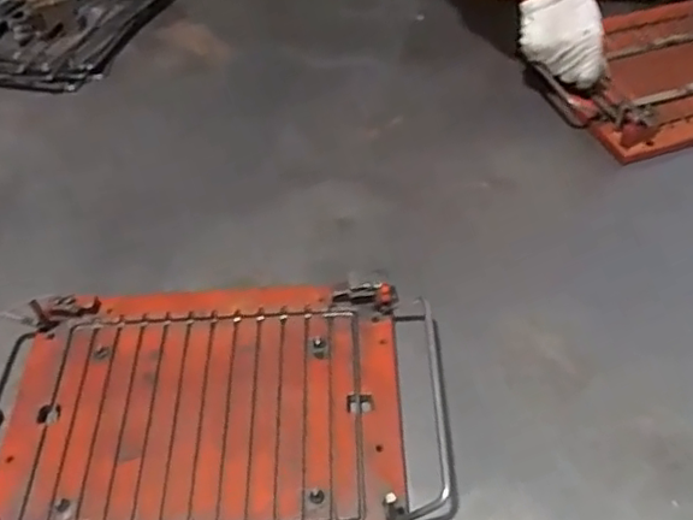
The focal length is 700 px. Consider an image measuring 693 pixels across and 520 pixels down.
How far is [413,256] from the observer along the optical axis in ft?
2.131

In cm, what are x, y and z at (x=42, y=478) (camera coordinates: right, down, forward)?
(-22.4, 16.2, 51.2)

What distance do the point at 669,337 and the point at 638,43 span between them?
41.7 centimetres

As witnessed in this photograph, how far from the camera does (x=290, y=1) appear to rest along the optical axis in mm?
999

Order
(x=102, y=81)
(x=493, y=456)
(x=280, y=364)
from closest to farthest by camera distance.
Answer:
1. (x=493, y=456)
2. (x=280, y=364)
3. (x=102, y=81)

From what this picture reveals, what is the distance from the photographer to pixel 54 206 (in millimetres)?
765

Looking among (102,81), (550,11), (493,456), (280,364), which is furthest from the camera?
(102,81)

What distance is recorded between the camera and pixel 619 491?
19.15 inches

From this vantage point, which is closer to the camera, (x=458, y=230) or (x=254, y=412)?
(x=254, y=412)

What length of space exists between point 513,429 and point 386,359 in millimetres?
112

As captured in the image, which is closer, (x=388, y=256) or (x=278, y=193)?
(x=388, y=256)

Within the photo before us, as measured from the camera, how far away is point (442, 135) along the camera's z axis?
0.774 metres

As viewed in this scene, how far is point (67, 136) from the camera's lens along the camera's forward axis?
0.842 meters

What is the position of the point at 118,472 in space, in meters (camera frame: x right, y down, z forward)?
(-0.168, 0.157, 0.512)

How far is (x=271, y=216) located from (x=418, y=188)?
153 millimetres

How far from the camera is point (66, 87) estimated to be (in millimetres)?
871

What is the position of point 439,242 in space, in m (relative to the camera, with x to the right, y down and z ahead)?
(0.089, -0.016, 0.663)

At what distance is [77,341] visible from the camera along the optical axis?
0.594 meters

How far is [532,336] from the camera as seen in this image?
590 mm

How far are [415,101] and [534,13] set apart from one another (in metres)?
0.156

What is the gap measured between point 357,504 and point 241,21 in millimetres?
728

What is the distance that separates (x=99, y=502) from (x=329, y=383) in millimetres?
189

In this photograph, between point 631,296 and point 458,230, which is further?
point 458,230
